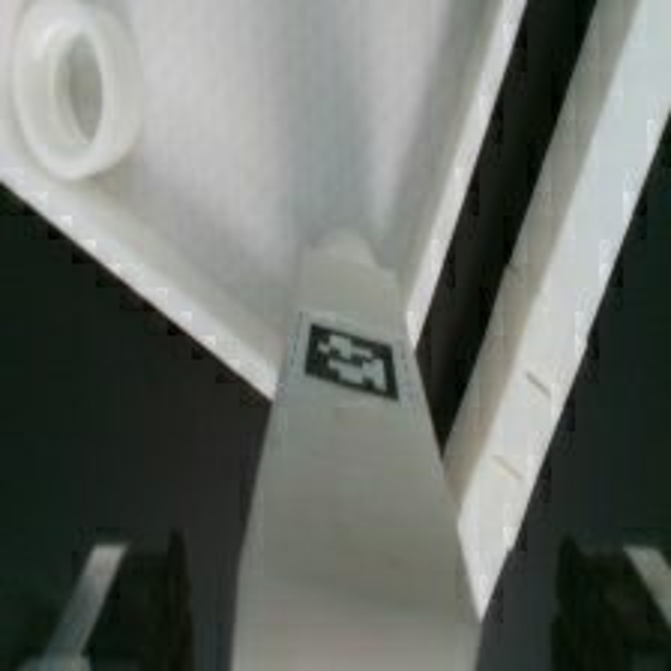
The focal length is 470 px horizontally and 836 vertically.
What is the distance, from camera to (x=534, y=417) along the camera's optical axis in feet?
0.557

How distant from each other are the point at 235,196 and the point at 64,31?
0.207ft

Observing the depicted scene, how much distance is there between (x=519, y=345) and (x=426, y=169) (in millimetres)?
51

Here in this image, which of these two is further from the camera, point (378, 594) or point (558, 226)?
point (558, 226)

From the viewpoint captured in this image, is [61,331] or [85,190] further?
[61,331]

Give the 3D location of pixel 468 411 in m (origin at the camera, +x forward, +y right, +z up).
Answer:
(0.191, 0.052, -0.019)

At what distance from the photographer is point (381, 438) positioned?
88 mm

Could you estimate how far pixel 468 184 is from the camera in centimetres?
18.8

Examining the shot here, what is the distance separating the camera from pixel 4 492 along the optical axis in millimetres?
206

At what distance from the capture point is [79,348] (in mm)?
197

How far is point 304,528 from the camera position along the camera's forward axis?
0.068m

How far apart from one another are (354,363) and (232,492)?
0.118 meters

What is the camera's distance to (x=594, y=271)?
0.531 ft

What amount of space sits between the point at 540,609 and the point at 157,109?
0.669ft

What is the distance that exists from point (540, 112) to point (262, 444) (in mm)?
136

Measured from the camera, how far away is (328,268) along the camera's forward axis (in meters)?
0.150

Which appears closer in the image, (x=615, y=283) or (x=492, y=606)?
(x=615, y=283)

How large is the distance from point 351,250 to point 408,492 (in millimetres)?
104

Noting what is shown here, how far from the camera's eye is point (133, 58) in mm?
170

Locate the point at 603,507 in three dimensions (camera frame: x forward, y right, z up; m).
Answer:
(0.209, 0.116, -0.044)

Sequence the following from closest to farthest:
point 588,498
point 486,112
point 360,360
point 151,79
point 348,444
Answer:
1. point 348,444
2. point 360,360
3. point 486,112
4. point 151,79
5. point 588,498

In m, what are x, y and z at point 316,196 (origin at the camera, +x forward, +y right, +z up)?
(0.186, -0.010, 0.030)

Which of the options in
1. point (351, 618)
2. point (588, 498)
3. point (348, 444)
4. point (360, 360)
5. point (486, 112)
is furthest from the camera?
point (588, 498)
